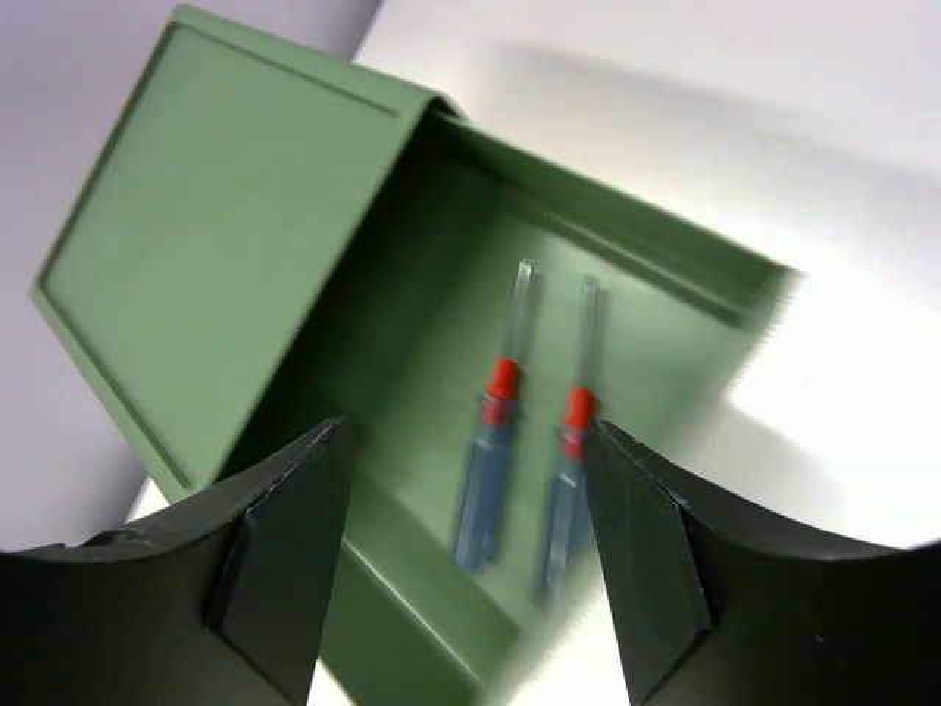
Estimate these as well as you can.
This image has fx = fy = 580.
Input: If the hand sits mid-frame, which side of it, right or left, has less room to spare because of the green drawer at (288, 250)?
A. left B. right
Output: A
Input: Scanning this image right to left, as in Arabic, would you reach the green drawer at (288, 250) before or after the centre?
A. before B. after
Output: B
